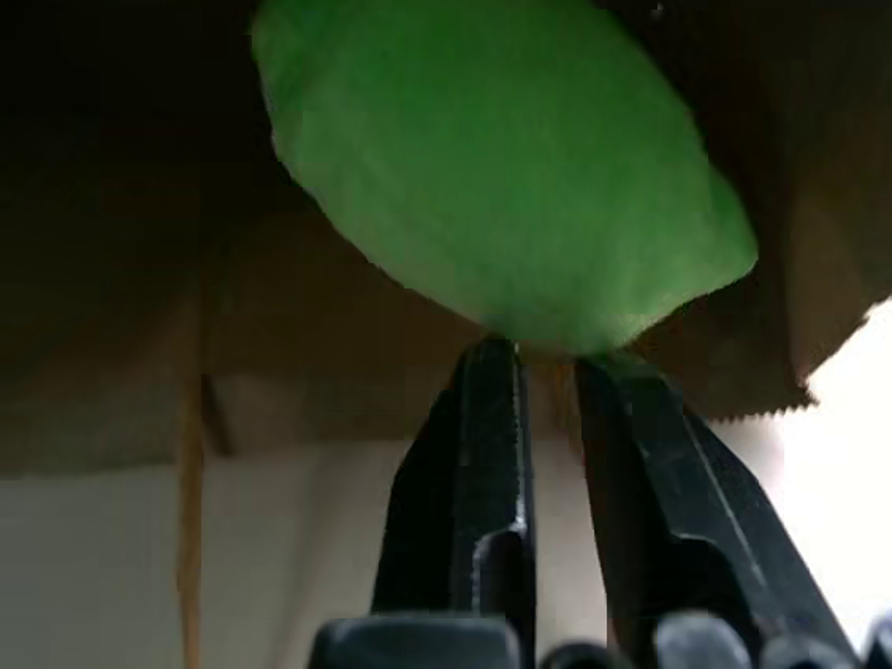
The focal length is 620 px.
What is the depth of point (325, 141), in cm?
9.1
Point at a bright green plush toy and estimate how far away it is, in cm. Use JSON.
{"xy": [491, 130], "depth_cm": 8.9}
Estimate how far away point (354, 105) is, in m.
0.089
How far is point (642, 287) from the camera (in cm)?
8.9
